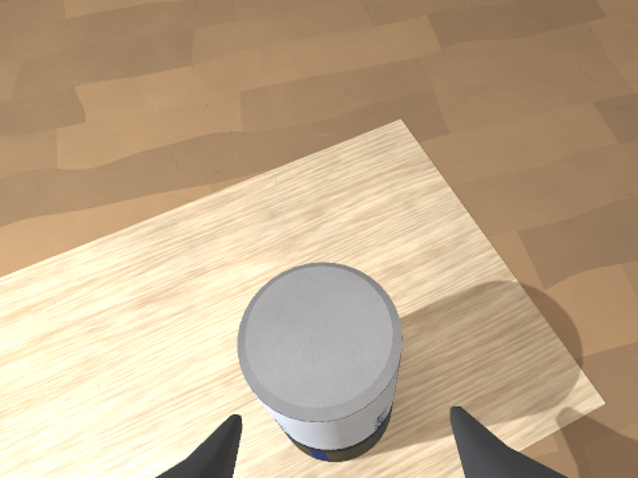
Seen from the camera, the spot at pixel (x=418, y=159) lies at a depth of 40 centimetres.
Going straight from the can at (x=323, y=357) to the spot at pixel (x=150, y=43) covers 40 centimetres.
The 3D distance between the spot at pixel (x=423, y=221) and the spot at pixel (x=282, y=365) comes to 20 centimetres.
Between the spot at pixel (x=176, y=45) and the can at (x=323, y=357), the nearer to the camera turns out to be the can at (x=323, y=357).
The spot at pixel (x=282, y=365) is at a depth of 20 centimetres.
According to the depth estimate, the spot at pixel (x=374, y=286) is 22 centimetres from the camera.
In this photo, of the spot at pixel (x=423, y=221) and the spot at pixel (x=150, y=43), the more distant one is the spot at pixel (x=150, y=43).
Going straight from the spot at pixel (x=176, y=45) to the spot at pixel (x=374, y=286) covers 36 centimetres.
